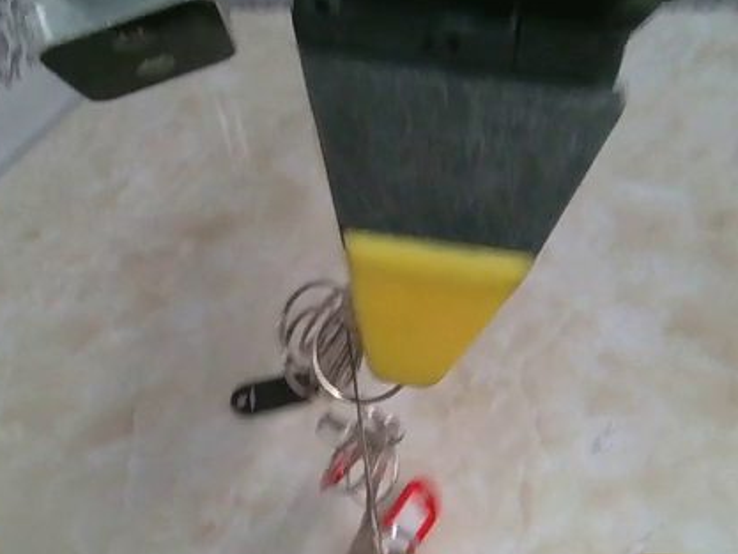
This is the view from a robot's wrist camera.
distance from camera to pixel [354, 165]? Answer in a sentence.
From the viewpoint of this photo, pixel [354, 165] is 5.0 in away.

How far back from pixel [544, 170] is pixel [246, 326] along the optical axis? Answer in a sentence.
The distance from the camera to pixel [246, 326] minus the distance to pixel [544, 170] comes out to 10.6 in.

What distance is pixel [685, 523] from the camera at? Answer in a sentence.
The z-distance from the camera to pixel [685, 523] is 11.3 in.

Estimate the true distance between pixel [246, 326] and pixel [425, 48]. Answer in a sentence.
Pixel [246, 326] and pixel [425, 48] are 11.4 in apart.

Can you estimate how far pixel [354, 165] is from pixel [193, 367]? Answer in a sentence.
Pixel [354, 165] lies at a distance from pixel [193, 367] of about 11.0 in.

Say whether pixel [425, 48] is located less than 4 in from the camera that shot this.
No

